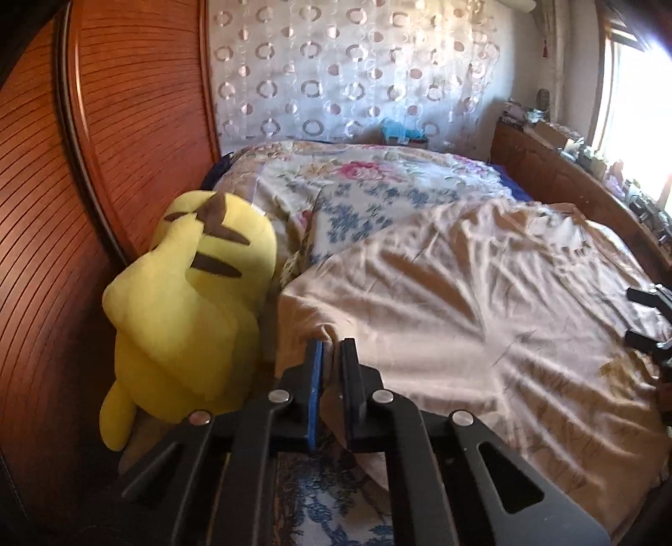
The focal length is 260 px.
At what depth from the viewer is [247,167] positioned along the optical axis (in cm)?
94.5

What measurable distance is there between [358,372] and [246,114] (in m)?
2.090

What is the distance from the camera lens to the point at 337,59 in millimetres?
1337

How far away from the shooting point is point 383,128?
5.619 ft

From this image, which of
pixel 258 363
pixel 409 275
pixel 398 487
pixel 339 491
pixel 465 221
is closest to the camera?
pixel 398 487

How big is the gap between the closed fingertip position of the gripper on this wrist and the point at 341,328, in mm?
27

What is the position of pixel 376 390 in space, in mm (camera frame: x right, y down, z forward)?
(15, 39, 85)

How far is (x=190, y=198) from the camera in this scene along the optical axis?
0.370 metres

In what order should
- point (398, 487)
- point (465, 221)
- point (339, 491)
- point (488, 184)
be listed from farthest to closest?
point (488, 184) > point (465, 221) > point (339, 491) > point (398, 487)

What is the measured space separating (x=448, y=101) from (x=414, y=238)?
203.6 cm

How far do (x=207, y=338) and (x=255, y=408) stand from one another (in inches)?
8.67

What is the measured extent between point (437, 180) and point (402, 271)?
99.1 centimetres

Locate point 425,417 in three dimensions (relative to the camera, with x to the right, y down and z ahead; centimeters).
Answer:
(3.0, 4.5, 7.2)

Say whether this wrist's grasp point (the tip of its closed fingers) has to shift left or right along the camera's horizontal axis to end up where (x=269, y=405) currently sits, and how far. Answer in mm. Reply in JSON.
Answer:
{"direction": "left", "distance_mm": 20}

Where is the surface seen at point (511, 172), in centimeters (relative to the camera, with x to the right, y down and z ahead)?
(145.1, -87.8, 161.8)

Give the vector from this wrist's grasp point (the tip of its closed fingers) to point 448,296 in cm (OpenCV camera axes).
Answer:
(9.1, -2.1, 6.2)

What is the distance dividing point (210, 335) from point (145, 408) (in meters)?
0.150

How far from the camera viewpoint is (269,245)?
0.452 meters

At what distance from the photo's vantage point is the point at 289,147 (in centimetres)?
114.2

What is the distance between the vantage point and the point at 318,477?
10.8cm

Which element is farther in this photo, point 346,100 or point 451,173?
point 346,100

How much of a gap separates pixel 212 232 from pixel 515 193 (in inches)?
51.79

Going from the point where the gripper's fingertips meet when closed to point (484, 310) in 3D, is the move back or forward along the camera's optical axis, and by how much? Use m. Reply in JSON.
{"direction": "forward", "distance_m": 0.053}

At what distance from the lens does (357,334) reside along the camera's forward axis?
16.6 centimetres

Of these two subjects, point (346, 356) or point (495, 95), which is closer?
point (346, 356)

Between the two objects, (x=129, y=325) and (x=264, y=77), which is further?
(x=264, y=77)

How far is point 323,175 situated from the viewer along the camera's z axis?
3.207 feet
